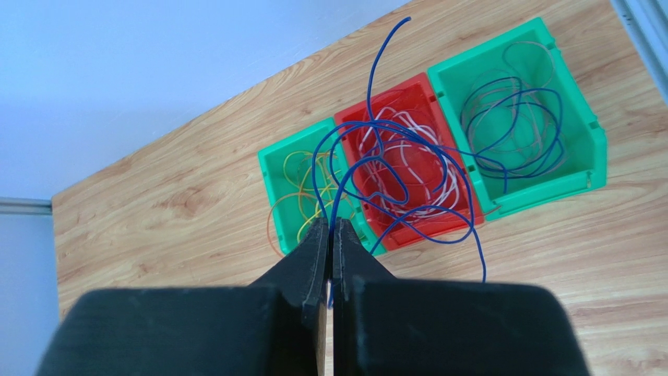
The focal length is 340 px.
From the viewpoint of this photo, pixel (652, 306) is 13 inches away.
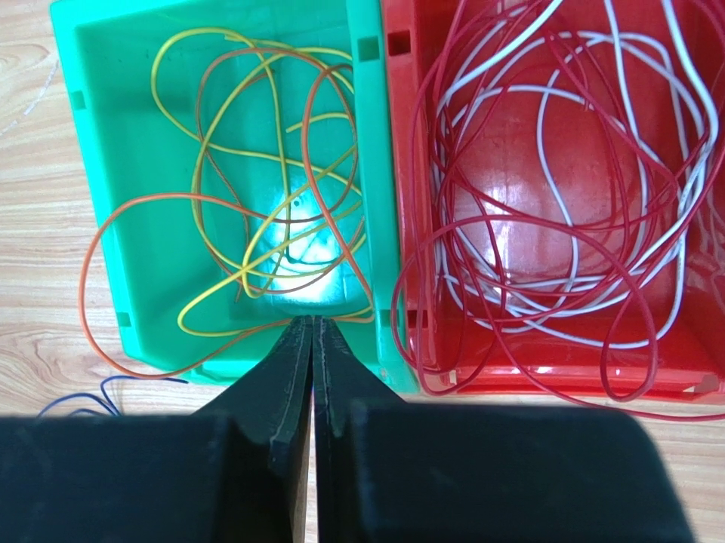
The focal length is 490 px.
From the viewpoint of this photo, pixel (652, 44) is 8 inches away.
